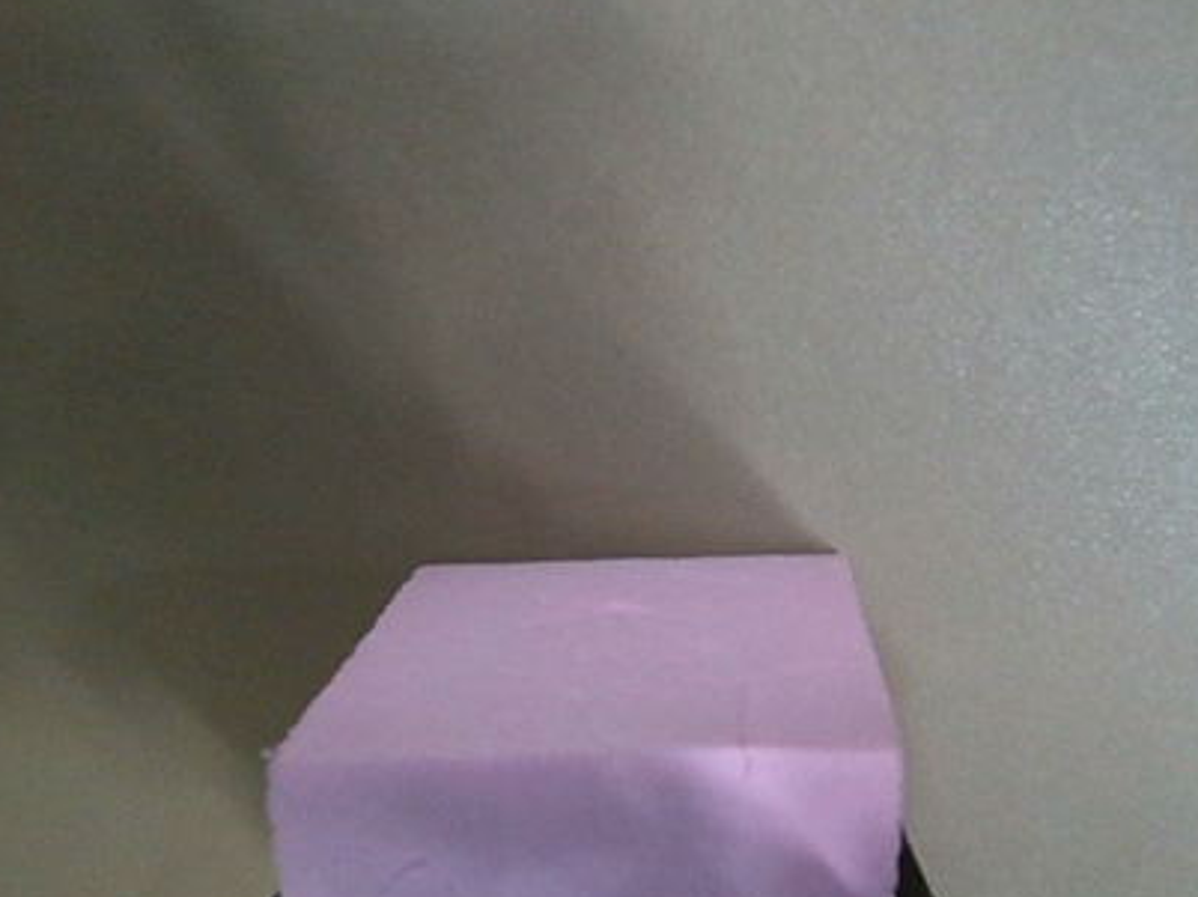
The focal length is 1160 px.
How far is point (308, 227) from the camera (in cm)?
15.7
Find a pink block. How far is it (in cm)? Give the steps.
Pixel: (585, 803)
Edge pixels: (275, 843), (898, 843)
Apparent span = 898 − 275 = 623 px
True span ≈ 6.1 cm
Distance from the camera = focal length × true span / apparent span = 1160 × 6.1 / 623 = 11.4 cm
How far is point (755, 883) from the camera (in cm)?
11.3
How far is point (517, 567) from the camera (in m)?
0.17
